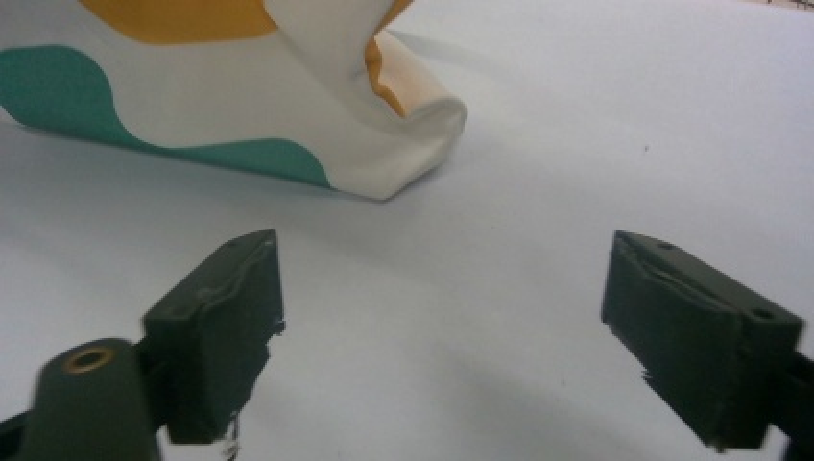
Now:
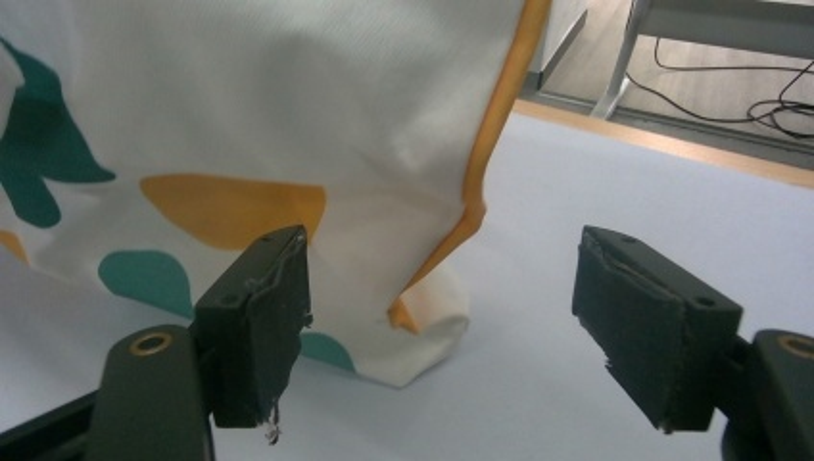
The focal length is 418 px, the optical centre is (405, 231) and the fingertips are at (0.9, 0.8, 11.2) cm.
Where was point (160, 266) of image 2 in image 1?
[69, 68]
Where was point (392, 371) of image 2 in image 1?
[372, 182]
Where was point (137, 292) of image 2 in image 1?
[40, 104]
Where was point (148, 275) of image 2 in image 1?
[54, 81]
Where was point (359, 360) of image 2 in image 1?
[332, 169]
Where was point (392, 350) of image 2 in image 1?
[371, 156]
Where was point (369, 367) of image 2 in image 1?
[344, 179]
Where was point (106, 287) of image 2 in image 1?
[0, 103]
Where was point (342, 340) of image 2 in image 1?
[310, 147]
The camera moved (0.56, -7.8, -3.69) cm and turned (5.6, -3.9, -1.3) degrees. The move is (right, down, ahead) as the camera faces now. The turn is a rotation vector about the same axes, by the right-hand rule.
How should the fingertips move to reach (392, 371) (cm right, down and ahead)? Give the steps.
In image 1: (372, 182)
Lens distortion: small
Without the rotation = (372, 182) rotated by (-5.6, 3.9, 1.3) degrees = (401, 223)
Disparity in y = 223 - 371 = -148 px
Pixels from centre = 223 - 231 = -8 px
Depth = (focal length * move down - pixels from centre * move ahead) / disparity = (418 * (-7.8) - (-8) * (-3.69)) / (-148) = (-3260.4 - 29.52) / (-148) = -3289.92 / (-148) = 22.2 cm
Right of the camera = (x - centre x) * depth / focal length = (392 - 405) * 22.2 / 418 = -0.7 cm
Down from the camera = (y - centre y) * depth / focal length = (371 - 231) * 22.2 / 418 = 7.4 cm
From the fingertips = (right, down, depth) - fingertips = (-0.7, 7.4, 22.2) - (0.9, 0.8, 11.2) = (-1.6, 6.6, 11.0) cm
Between the fingers? no
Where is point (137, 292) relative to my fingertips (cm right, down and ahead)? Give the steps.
In image 1: (40, 104)
Lens distortion: small
Without the rotation = (40, 104) rotated by (-5.6, 3.9, 1.3) degrees = (98, 146)
Disparity in y = 146 - 292 = -146 px
Pixels from centre = 146 - 231 = -85 px
Depth = (focal length * move down - pixels from centre * move ahead) / disparity = (418 * (-7.8) - (-85) * (-3.69)) / (-146) = (-3260.4 - 313.65) / (-146) = -3574.05 / (-146) = 24.5 cm
Right of the camera: about -15.9 cm
Down from the camera: about 3.6 cm
From the fingertips = (right, down, depth) - fingertips = (-15.9, 3.6, 24.5) - (0.9, 0.8, 11.2) = (-16.8, 2.8, 13.3) cm
Between the fingers? no
